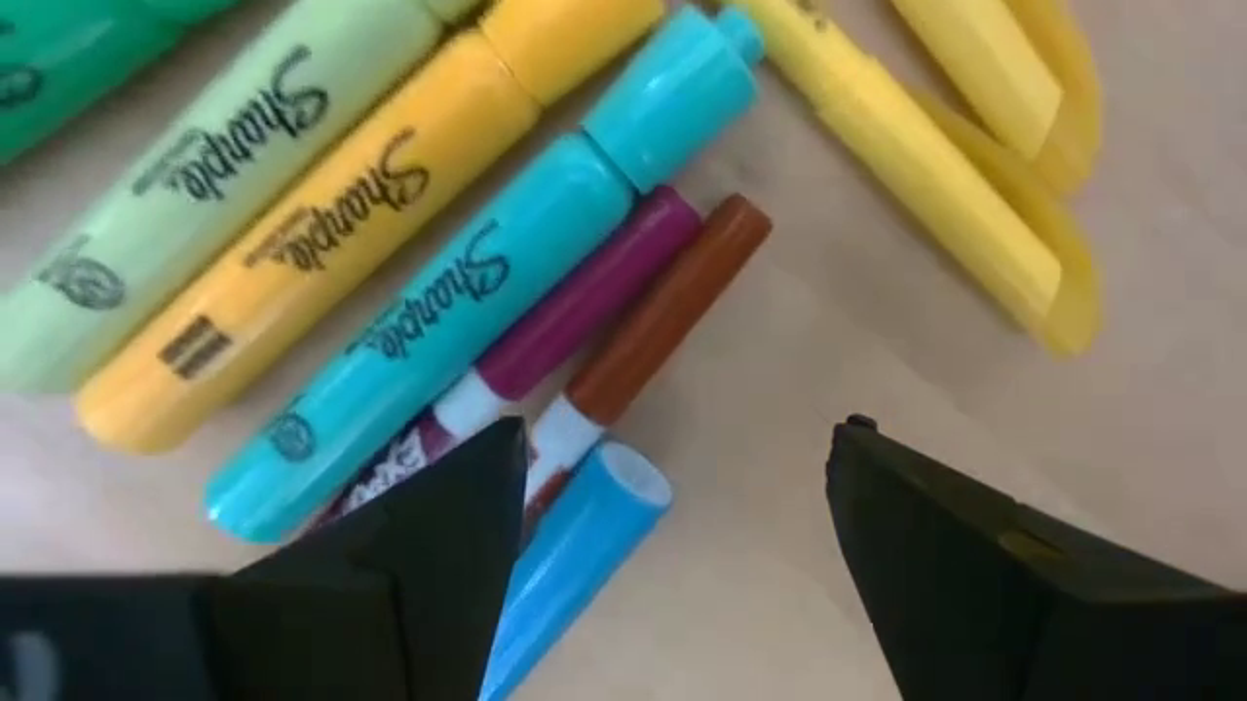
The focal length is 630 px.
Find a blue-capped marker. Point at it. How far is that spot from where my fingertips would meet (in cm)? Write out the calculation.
Where the fingertips would meet: pixel (689, 459), depth ≈ 10.9 cm
Blue-capped marker: pixel (682, 94), depth ≈ 9.8 cm
Forward = object depth - fingertip depth = 9.8 - 10.9 = -1.1 cm
Right of the fingertips ≈ -0.2 cm
Down from the fingertips ≈ -5.9 cm
Total distance = √(forward² + right² + down²) = √((-1.1)² + (-0.2)² + (-5.9)²) = 6.0 cm
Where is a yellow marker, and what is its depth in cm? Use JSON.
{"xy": [460, 113], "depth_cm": 9.7}
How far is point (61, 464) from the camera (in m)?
0.128
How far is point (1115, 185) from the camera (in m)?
0.119
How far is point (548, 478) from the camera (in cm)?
12.2
